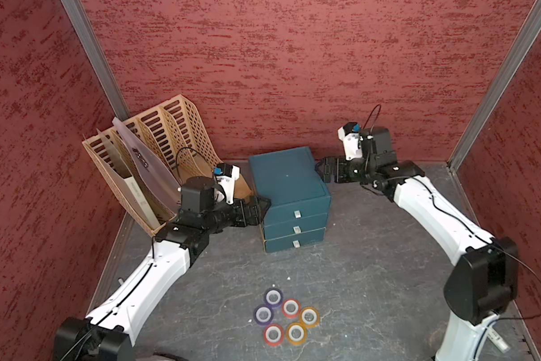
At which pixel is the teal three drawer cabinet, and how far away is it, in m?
(296, 216), 0.850 m
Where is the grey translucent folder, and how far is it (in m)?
(165, 186), 1.148 m
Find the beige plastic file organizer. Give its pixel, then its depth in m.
(147, 163), 1.071 m
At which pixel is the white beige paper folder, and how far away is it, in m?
(125, 173), 0.786 m
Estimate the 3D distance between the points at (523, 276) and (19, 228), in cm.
127.6
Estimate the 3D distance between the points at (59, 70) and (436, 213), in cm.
92.2
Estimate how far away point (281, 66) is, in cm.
97.0
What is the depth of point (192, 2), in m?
0.830
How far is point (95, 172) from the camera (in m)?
0.966
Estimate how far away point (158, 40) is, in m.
0.913
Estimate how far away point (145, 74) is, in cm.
99.2
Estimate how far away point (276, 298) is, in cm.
89.8
